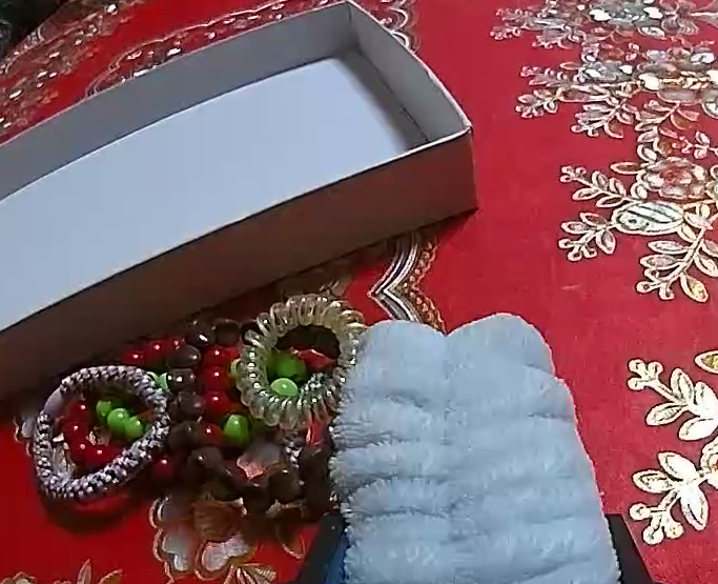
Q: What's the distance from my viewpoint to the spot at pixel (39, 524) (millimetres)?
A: 189 mm
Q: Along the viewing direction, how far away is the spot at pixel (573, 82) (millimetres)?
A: 304 mm
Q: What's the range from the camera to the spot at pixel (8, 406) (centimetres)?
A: 23.6 cm
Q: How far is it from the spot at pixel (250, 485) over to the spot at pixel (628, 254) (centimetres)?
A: 14.3 cm
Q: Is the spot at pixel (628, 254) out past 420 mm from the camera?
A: no
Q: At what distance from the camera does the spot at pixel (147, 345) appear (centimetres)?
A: 21.5 cm
